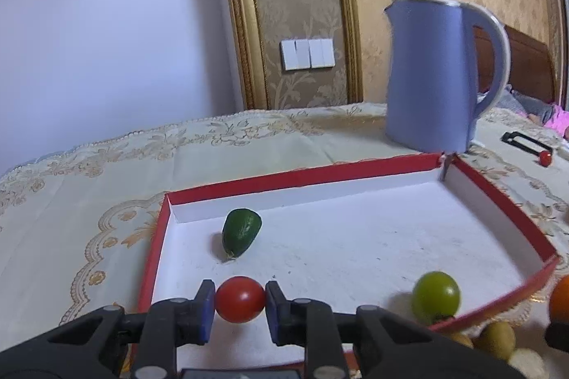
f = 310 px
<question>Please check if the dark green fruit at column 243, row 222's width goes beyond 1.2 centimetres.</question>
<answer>Yes</answer>
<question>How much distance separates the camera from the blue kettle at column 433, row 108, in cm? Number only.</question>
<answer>35.0</answer>
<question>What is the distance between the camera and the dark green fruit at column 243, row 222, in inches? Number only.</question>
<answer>9.6</answer>
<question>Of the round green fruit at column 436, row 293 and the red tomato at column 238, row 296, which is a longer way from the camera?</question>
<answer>round green fruit</answer>
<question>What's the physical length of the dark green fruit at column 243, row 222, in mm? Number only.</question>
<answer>41</answer>
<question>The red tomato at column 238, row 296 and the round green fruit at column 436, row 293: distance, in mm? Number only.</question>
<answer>123</answer>
